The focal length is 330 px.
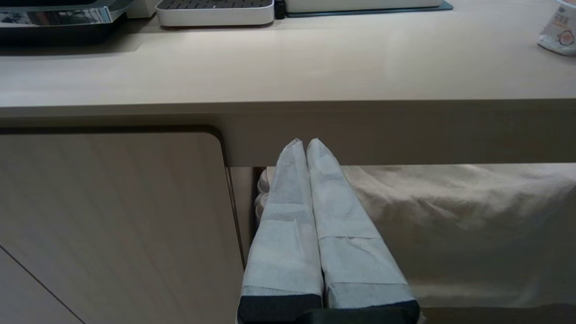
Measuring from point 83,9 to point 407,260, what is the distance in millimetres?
735

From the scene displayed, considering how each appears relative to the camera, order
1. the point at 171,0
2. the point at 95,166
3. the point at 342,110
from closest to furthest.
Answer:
1. the point at 342,110
2. the point at 95,166
3. the point at 171,0

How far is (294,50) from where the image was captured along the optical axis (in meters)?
0.459

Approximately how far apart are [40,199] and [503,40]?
0.709 metres

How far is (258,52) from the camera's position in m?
0.454

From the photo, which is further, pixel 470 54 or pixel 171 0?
pixel 171 0

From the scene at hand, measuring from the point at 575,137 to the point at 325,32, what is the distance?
1.158ft

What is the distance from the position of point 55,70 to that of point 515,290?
3.073 ft

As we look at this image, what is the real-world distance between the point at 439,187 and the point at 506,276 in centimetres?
24.7

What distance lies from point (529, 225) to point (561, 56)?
38.0cm

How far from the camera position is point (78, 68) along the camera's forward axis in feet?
1.397

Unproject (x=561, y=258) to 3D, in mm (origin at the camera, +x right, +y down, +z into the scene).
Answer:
(569, 202, 687)

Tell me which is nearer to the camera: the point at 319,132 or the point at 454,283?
the point at 319,132

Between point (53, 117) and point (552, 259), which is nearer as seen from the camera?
point (53, 117)

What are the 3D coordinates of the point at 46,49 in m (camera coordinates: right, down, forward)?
(-0.358, -0.166, 0.472)

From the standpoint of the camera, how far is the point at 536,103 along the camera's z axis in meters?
0.368

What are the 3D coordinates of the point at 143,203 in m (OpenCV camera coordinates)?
(-0.209, 0.060, 0.462)

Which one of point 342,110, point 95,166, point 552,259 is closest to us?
point 342,110

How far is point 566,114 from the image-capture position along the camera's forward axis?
14.96 inches

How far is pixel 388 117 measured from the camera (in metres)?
0.377

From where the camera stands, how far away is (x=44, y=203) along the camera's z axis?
462mm

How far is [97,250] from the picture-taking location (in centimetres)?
54.3

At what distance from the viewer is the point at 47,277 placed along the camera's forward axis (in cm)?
60.6
